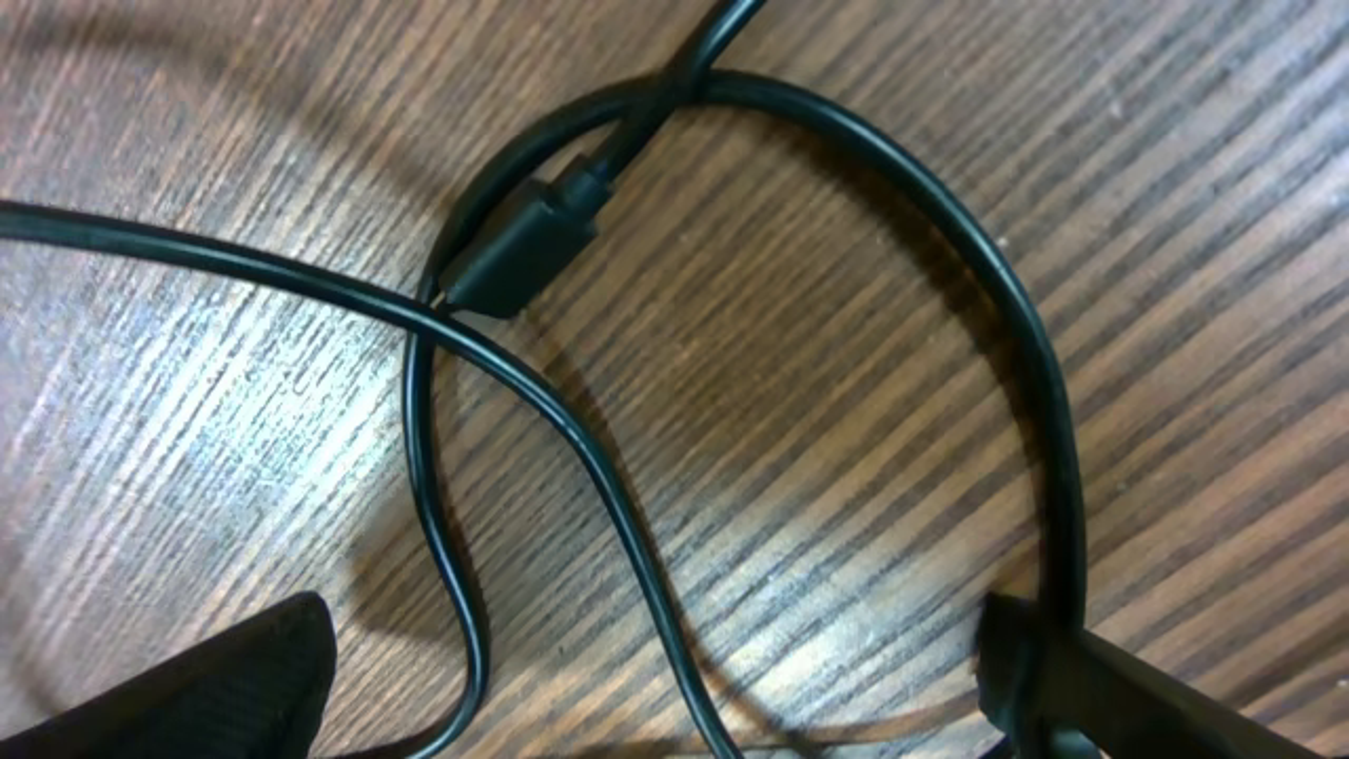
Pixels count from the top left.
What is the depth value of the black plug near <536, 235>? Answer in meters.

0.075 meters

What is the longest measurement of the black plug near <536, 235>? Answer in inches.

0.9 inches

